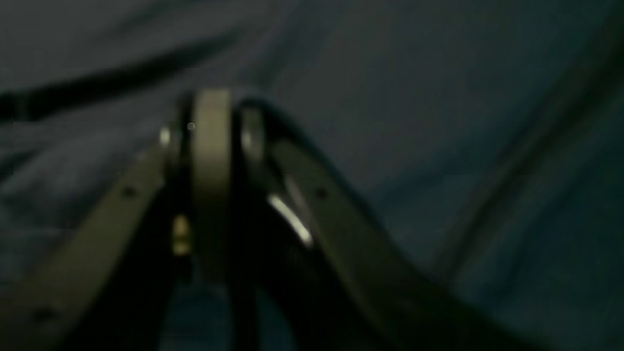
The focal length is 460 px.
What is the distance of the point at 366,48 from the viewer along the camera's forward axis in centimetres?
24.2

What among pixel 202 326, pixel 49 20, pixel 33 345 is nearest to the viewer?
pixel 33 345

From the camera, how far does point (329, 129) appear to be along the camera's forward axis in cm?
23.5

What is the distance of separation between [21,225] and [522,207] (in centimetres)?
25.5

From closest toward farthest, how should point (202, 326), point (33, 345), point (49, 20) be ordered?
point (33, 345)
point (202, 326)
point (49, 20)

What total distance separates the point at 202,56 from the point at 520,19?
6.31 inches

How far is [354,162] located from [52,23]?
216 mm

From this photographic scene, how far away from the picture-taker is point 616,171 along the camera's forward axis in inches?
8.42

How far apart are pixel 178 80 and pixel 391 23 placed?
11.9 cm

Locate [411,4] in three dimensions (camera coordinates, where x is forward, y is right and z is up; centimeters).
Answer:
(24.4, 4.9, 8.8)

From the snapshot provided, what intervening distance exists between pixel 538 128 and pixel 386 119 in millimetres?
64

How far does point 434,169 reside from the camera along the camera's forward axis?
0.22 metres

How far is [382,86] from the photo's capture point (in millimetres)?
237

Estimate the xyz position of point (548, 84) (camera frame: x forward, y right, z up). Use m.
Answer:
(0.226, 0.103, 0.041)

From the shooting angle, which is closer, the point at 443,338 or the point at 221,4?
the point at 443,338

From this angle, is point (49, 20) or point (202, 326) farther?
point (49, 20)

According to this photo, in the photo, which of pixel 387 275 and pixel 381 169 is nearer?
pixel 387 275

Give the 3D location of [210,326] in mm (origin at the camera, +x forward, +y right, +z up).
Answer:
(203, -46, -67)

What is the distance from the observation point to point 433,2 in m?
0.24

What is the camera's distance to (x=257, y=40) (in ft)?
0.83

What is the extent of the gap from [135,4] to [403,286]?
0.871 feet

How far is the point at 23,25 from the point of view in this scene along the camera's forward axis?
277 mm

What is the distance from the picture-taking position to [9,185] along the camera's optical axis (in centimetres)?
24.9
